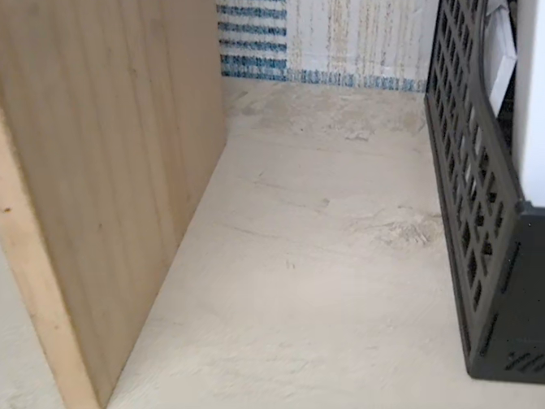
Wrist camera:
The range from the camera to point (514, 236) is 19.2 cm.
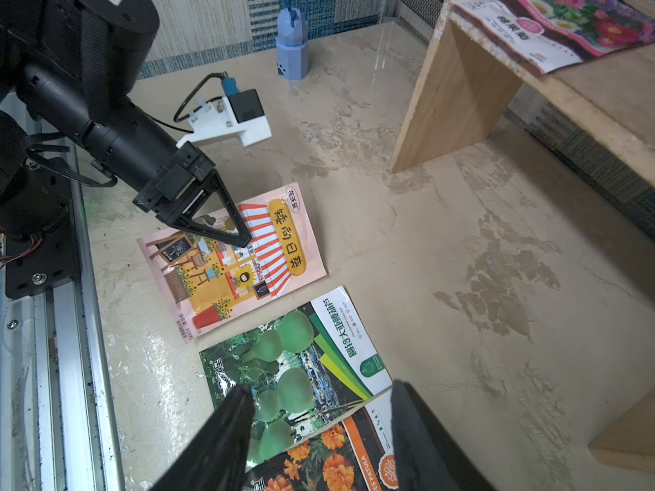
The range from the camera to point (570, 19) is 24.7 cm.
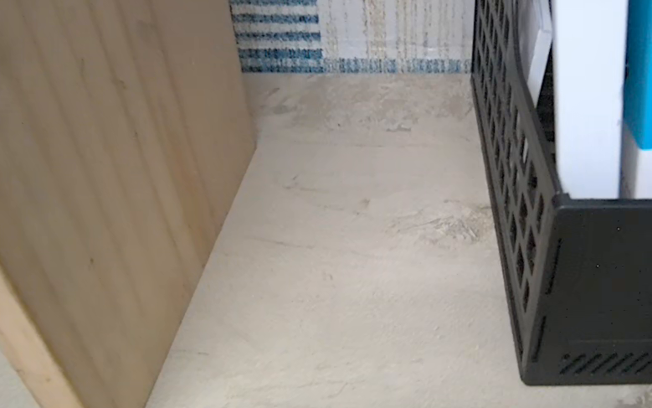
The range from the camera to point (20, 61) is 17.6 cm.
